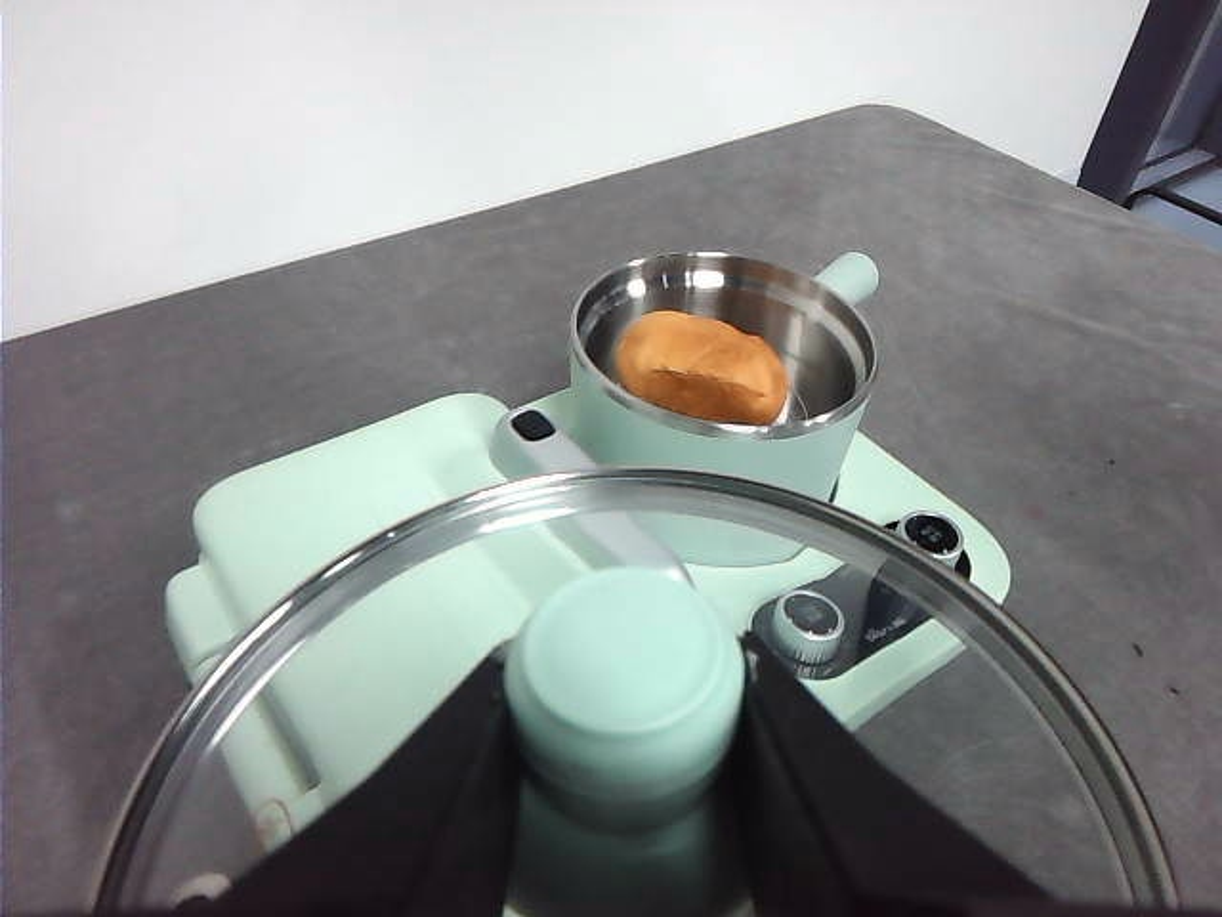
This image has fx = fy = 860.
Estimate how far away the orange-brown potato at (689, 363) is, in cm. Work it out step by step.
Actual size ≈ 9.0 cm
Endpoints: (618, 346), (787, 388)
Apparent size = sqrt((787 - 618)^2 + (388 - 346)^2) = 174 px
Distance = focal length * actual size / apparent size = 860 * 9.0 / 174 = 44.5 cm
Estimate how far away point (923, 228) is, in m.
0.834
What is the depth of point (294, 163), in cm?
68.0
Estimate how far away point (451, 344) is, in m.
0.652
